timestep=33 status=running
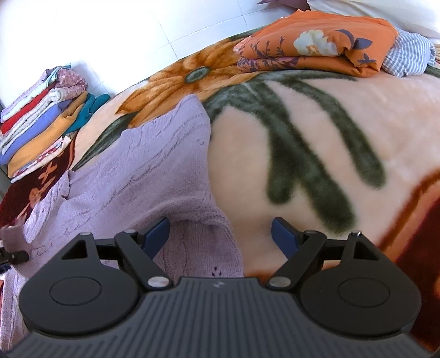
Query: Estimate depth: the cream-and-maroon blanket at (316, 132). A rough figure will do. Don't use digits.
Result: nineteen centimetres
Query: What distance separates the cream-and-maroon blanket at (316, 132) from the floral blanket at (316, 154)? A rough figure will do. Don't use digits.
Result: three centimetres
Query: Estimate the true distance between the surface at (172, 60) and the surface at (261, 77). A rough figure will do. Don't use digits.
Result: sixty centimetres
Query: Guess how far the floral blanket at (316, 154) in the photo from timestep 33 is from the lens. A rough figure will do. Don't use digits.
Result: eighteen centimetres
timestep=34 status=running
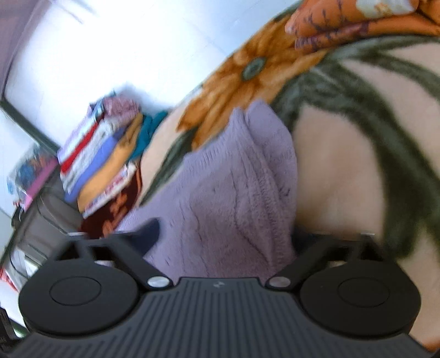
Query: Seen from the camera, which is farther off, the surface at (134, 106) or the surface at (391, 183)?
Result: the surface at (134, 106)
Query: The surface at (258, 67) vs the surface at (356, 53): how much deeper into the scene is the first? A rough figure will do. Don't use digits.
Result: twenty-six centimetres
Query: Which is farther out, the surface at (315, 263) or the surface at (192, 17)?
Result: the surface at (192, 17)
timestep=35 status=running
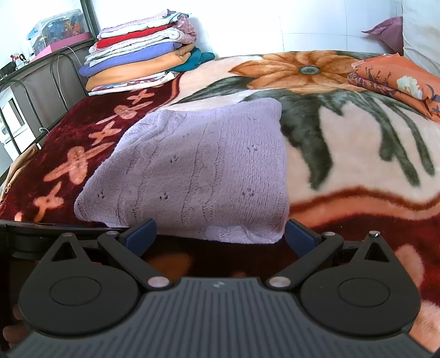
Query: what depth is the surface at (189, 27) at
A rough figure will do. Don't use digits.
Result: seventy centimetres
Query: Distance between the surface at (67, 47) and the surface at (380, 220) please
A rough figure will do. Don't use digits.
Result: one hundred fourteen centimetres
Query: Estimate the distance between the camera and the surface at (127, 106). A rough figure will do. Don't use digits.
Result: sixty-one centimetres
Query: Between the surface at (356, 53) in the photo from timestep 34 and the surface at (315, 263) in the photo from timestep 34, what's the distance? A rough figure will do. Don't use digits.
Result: twenty-four centimetres
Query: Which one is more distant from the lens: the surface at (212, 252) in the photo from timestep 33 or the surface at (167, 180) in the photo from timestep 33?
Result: the surface at (167, 180) in the photo from timestep 33
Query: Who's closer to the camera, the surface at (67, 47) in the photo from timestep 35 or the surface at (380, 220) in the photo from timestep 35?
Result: the surface at (380, 220) in the photo from timestep 35
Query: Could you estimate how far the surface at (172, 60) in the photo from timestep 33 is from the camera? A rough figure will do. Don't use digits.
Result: seventy-six centimetres
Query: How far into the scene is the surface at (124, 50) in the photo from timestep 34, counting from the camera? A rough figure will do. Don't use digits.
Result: sixty-four centimetres
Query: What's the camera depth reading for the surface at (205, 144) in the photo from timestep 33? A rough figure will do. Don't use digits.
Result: twenty-two centimetres
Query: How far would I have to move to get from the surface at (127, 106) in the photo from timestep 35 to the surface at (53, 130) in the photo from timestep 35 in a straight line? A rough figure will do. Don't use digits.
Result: twenty-eight centimetres
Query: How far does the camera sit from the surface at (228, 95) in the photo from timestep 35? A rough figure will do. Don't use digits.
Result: forty-eight centimetres
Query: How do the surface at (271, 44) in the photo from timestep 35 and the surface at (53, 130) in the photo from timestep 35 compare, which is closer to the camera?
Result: the surface at (53, 130) in the photo from timestep 35
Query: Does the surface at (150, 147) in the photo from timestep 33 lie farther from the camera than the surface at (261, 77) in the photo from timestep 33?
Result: nope
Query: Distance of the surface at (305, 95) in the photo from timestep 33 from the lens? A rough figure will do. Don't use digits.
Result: twenty-three centimetres
